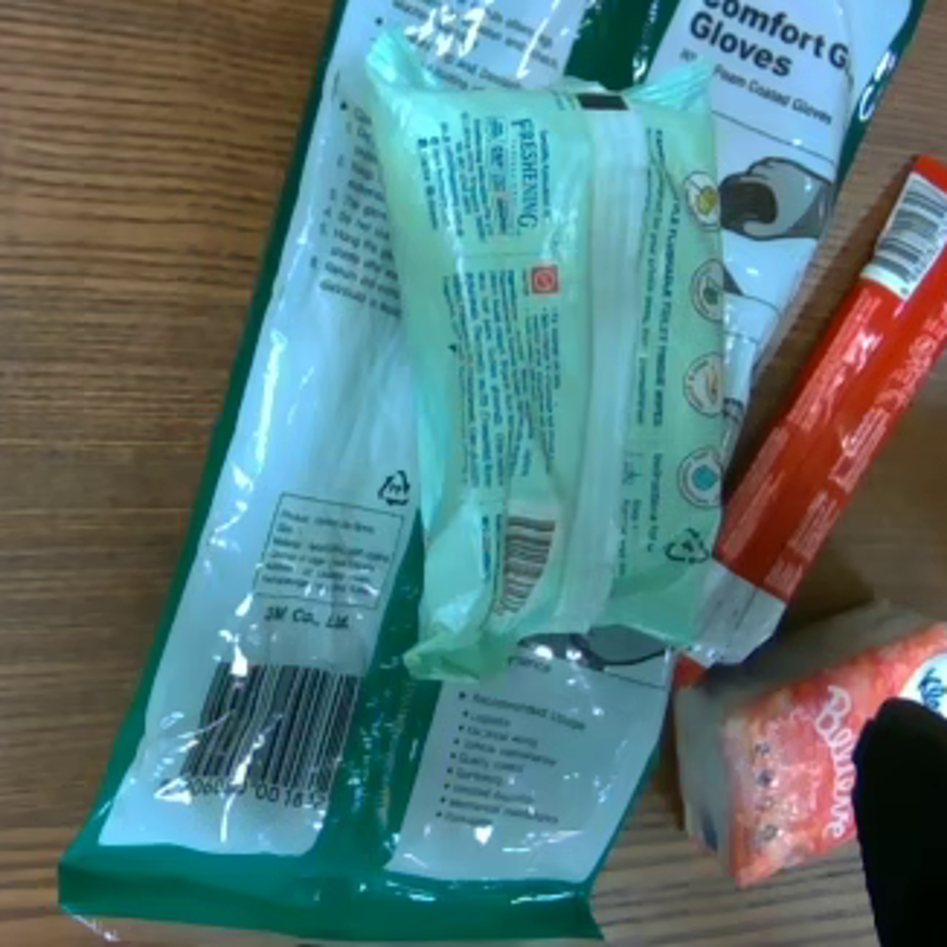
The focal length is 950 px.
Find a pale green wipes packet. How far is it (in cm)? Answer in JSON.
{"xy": [547, 181], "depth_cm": 17.9}
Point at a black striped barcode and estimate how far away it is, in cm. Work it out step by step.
Location: (277, 710)
Edge pixels: (260, 797), (277, 665)
Apparent size = √((277 - 260)² + (797 - 665)²) = 133 px
True size ≈ 3.1 cm
Distance = focal length × true size / apparent size = 950 × 3.1 / 133 = 22.1 cm
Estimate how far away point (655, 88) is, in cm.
20.6
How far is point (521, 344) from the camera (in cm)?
18.1
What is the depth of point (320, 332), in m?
0.194
